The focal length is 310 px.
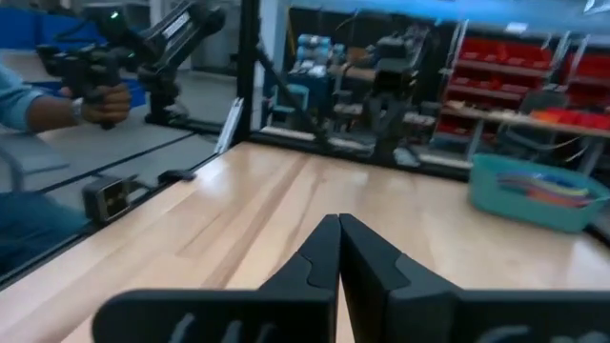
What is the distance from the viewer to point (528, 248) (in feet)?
1.528

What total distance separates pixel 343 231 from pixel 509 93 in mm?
4640

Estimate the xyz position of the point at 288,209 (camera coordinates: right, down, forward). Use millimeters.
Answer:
(-28, 58, 483)

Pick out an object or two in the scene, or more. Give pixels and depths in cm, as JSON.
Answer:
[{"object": "basket", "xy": [531, 193], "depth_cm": 54.7}]

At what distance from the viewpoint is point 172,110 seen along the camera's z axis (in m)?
0.823

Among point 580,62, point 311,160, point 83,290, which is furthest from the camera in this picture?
point 580,62

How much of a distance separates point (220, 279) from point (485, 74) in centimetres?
447.1

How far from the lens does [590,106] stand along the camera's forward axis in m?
3.488

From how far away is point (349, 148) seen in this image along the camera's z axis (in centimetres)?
77.6

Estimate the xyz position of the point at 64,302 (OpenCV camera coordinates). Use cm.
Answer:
(-21.3, 11.5, 26.8)

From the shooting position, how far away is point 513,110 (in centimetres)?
384.6

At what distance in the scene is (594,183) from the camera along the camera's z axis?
21.70 inches

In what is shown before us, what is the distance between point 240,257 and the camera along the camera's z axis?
0.358 metres

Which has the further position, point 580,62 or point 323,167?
point 580,62

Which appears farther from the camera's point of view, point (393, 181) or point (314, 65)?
point (314, 65)

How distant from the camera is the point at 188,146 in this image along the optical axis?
0.689 meters

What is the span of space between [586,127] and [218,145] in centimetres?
348.4

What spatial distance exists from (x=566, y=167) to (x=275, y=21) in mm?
4065
